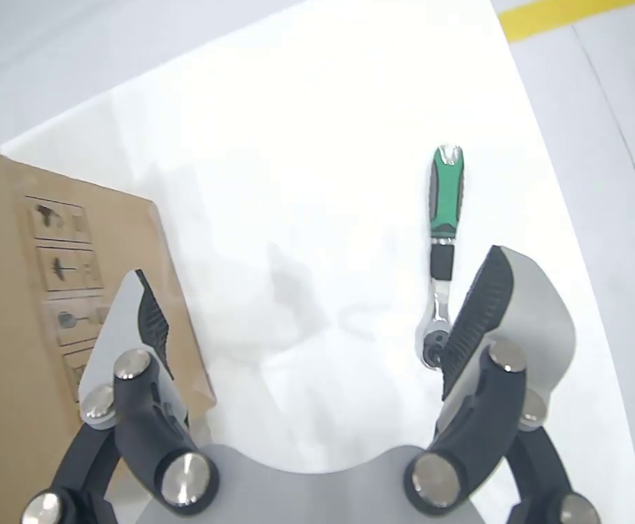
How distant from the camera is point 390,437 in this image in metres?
0.33

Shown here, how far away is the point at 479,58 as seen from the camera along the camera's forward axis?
301 mm

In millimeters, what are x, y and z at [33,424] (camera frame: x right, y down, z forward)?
(-156, 90, 186)

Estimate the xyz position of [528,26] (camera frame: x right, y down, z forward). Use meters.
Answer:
(0.612, -0.680, 0.870)

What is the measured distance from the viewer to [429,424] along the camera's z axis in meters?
0.32

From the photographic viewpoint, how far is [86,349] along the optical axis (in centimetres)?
24.2

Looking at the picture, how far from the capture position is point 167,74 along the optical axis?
1.208 ft

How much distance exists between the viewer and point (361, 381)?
0.33 meters

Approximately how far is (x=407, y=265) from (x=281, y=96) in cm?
21.9

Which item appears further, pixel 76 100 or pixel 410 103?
pixel 76 100

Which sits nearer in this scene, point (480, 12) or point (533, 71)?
point (480, 12)

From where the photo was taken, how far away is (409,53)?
12.36 inches

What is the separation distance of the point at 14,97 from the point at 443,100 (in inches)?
68.03

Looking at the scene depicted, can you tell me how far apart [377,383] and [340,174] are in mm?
205

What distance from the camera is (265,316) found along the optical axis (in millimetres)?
351

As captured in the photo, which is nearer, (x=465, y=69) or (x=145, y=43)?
(x=465, y=69)

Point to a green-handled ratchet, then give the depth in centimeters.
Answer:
(447, 217), 29.1 centimeters
